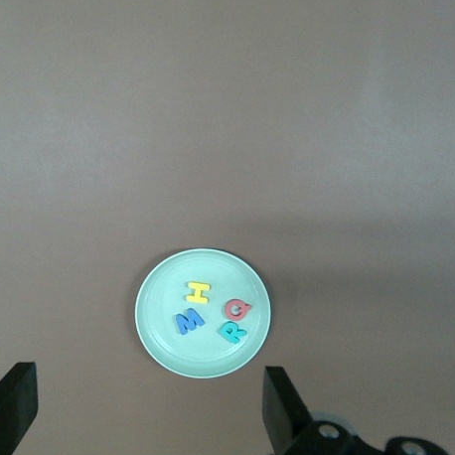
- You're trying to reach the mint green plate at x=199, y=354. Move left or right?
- Right
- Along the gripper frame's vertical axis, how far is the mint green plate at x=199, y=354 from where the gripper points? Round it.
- Down: 6 inches
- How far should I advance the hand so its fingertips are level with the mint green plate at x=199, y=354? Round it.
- About 17 inches
